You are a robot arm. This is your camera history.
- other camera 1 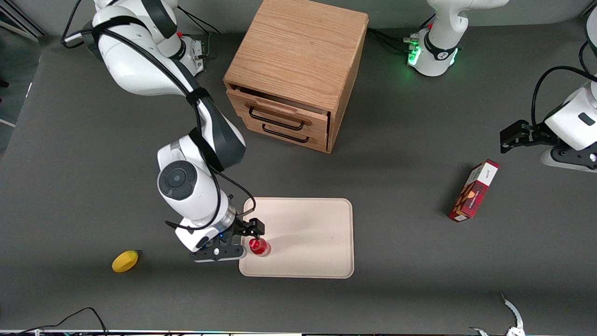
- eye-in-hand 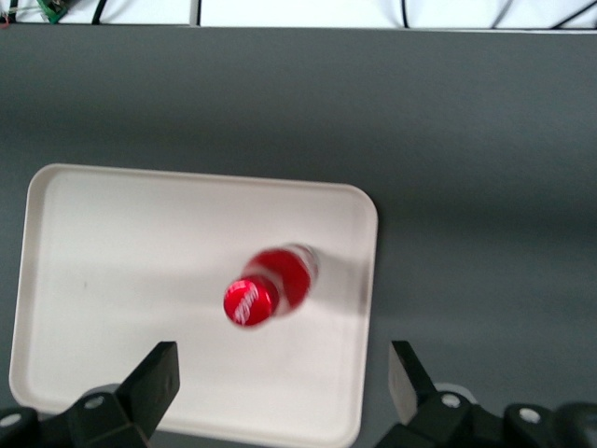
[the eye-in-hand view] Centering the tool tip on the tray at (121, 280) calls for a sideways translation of 18.9 centimeters to the left.
